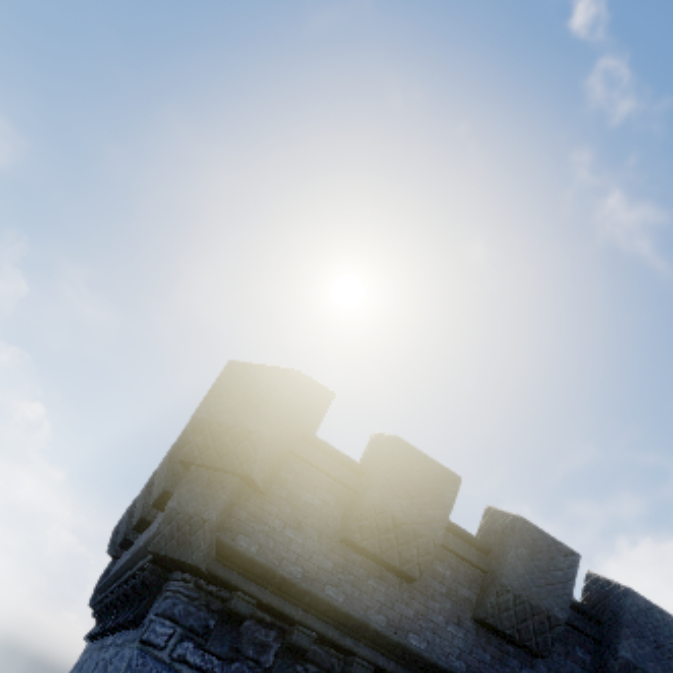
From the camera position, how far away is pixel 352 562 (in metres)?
9.48

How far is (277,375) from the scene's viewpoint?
391 inches

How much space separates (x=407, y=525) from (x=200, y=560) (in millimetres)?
3057

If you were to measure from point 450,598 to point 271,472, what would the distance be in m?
3.49

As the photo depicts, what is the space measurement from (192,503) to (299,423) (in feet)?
6.55

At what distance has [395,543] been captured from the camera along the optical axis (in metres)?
9.48

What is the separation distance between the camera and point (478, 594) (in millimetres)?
10089

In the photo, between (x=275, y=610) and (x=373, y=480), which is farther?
(x=373, y=480)

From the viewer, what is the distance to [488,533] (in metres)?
11.0

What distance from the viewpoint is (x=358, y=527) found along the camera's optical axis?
938 centimetres

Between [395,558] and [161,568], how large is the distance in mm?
3519

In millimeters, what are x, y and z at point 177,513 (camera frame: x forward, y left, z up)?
(9063, 2208, -2531)

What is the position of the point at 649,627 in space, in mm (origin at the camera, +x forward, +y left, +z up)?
(10567, -5387, -5029)

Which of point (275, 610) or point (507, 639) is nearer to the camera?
point (275, 610)

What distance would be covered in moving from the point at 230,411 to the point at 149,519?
492 cm

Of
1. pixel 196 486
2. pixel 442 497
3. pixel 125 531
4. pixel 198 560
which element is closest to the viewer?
pixel 198 560

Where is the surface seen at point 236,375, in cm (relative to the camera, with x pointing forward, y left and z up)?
(1020, 153, -66)

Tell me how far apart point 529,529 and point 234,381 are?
5.38 meters

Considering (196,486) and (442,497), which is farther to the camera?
(442,497)

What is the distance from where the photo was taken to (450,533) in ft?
34.3

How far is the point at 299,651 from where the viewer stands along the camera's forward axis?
29.0 ft

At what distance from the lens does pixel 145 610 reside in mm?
9347

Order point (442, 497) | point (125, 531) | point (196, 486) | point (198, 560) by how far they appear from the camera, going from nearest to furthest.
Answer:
point (198, 560)
point (196, 486)
point (442, 497)
point (125, 531)
